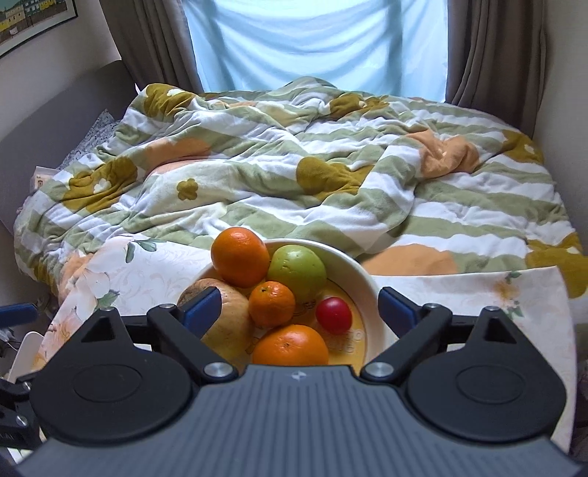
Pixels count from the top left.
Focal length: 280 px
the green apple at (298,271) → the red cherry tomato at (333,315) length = 48 millimetres
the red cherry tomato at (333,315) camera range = 218 millimetres
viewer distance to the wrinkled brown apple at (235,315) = 195 millimetres
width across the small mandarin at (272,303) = 37 millimetres
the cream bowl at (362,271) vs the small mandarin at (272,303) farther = the cream bowl
